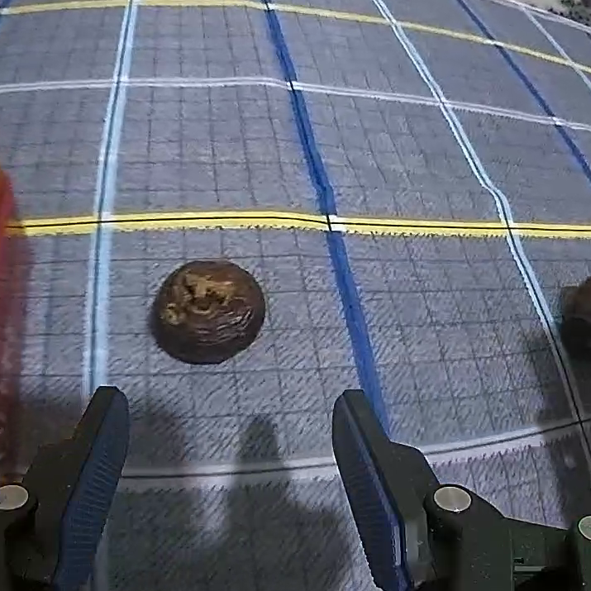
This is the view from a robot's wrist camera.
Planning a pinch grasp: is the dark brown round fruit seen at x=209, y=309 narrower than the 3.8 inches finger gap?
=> Yes.
